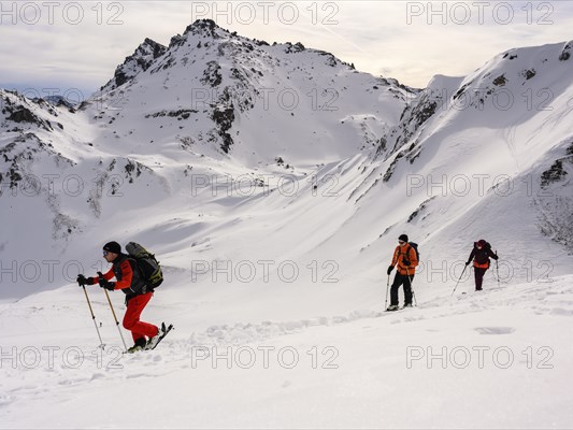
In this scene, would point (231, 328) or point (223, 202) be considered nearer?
point (231, 328)

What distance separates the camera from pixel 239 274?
3400 centimetres

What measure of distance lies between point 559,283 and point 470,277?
19.1 ft

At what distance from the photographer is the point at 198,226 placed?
61.0m

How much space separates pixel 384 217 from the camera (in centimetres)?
2964

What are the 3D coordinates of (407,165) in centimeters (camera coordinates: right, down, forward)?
(928, -382, 3345)

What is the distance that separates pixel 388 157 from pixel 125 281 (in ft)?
124

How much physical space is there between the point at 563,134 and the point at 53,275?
6496 cm

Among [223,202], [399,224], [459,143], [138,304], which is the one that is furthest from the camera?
[223,202]

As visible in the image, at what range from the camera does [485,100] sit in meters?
33.8

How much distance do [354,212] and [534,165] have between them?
1438 cm

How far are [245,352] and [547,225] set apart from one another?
15780 mm

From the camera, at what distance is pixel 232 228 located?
175 ft

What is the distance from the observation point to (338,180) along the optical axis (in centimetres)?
5390

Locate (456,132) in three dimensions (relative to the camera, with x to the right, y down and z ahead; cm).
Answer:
(1259, -609, 3237)

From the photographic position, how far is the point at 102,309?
26967 mm

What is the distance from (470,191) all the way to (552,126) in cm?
710

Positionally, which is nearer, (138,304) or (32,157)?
(138,304)

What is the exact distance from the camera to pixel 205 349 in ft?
29.3

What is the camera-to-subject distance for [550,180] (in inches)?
789

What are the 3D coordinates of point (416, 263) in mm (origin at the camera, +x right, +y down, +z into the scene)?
(4045, 1523, 13613)

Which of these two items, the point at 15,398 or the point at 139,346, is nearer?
the point at 15,398

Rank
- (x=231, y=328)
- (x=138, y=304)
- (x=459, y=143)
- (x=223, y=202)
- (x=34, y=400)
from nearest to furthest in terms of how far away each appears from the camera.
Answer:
(x=34, y=400) < (x=138, y=304) < (x=231, y=328) < (x=459, y=143) < (x=223, y=202)
